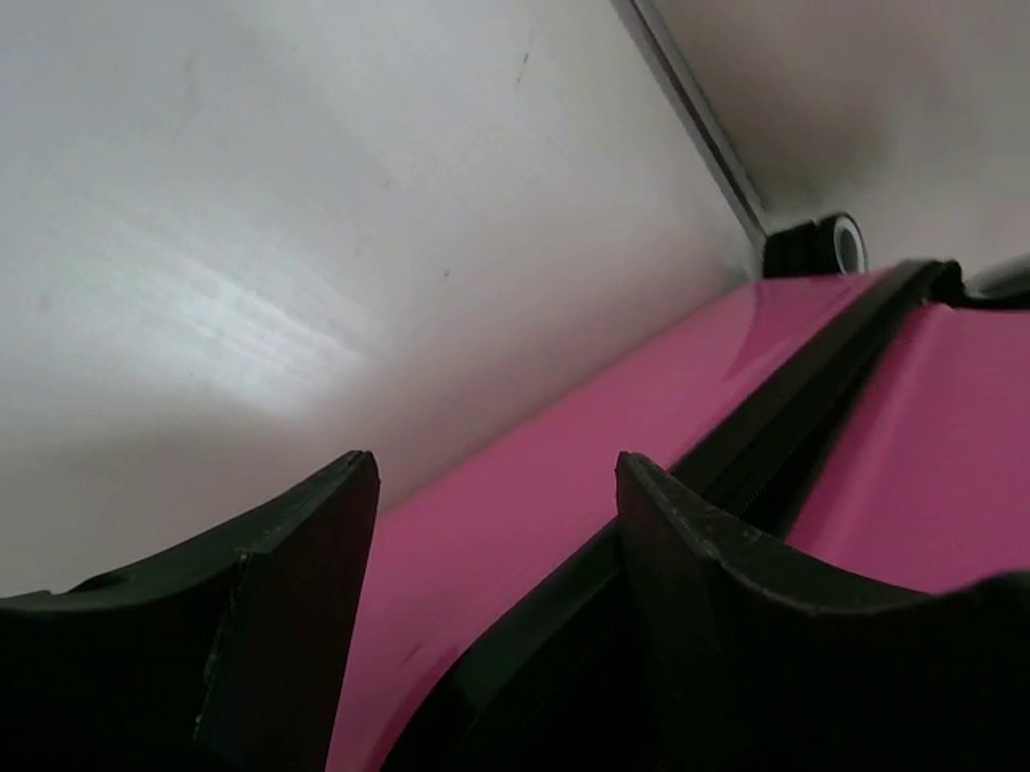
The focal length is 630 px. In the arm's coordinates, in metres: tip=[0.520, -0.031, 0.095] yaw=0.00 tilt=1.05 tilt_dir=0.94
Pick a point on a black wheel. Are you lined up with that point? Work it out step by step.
Black wheel: pixel (821, 248)
Where the gripper would land if lowered straight down: (322, 425)
Error right in the image ≈ 0.283 m
Error up in the image ≈ 0.076 m
Image right, in the arm's axes = (cos(yaw), sin(yaw)) = (cos(0.00), sin(0.00)) = (1.000, 0.000)
Image up, in the arm's axes = (-sin(yaw), cos(yaw)) = (0.000, 1.000)
Move = error right * image right + error up * image up = 0.283 * (1.000, 0.000) + 0.076 * (0.000, 1.000) = (0.283, 0.076) m
New position = tip + move = (0.520, -0.031) + (0.283, 0.076) = (0.803, 0.045) m
Distance to move = sqrt(0.283^2 + 0.076^2) = 0.293 m
Lined up (within 0.02 m)? 0.293 >= 0.02, so no
